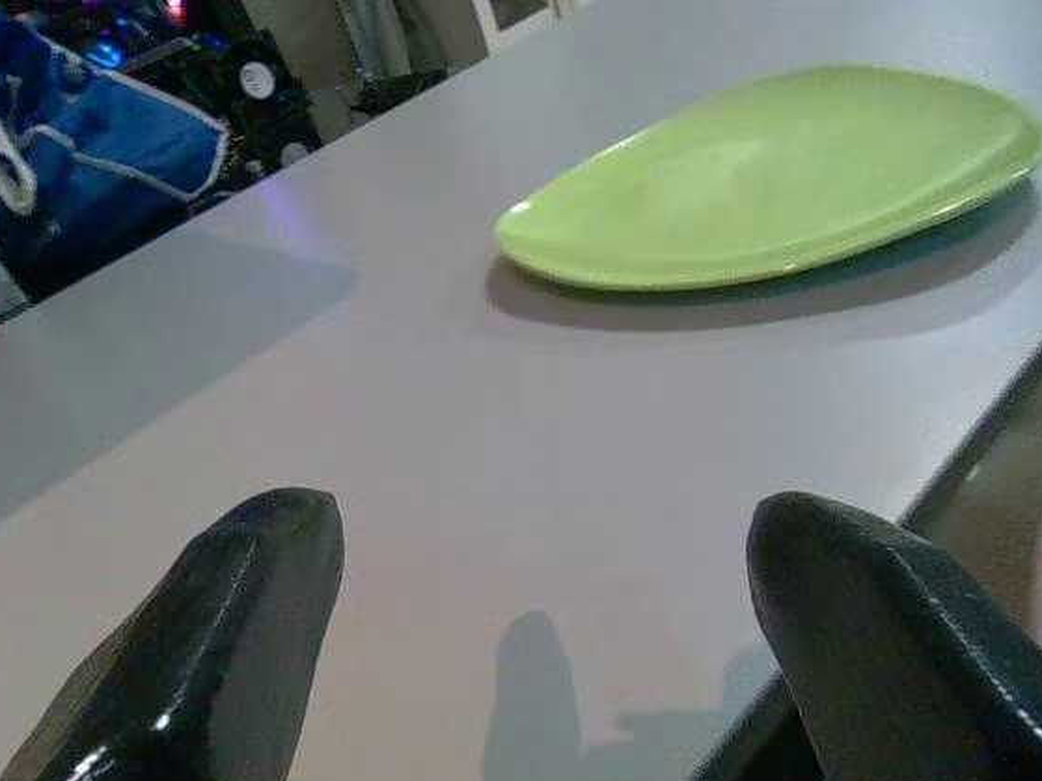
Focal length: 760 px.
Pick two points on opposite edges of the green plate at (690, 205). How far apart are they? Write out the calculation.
Real span ≈ 21.3 cm
Endpoints: (515, 264), (1012, 98)
Apparent span = √((1012 − 515)² + (264 − 98)²) = 524 px
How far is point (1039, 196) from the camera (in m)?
0.27
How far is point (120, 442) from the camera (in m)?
0.37
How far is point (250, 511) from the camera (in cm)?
8.8
